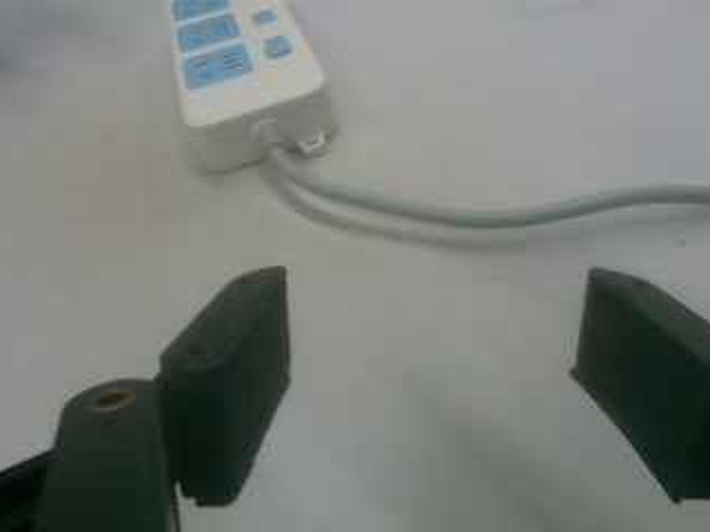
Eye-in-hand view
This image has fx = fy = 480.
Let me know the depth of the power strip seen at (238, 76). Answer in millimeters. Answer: 246 mm
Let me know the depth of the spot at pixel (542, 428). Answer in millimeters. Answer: 145 mm
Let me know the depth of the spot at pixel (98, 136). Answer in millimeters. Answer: 289 mm
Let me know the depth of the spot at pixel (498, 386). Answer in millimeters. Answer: 156 mm
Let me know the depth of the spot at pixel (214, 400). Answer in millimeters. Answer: 68 mm
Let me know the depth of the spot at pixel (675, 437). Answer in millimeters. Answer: 68 mm
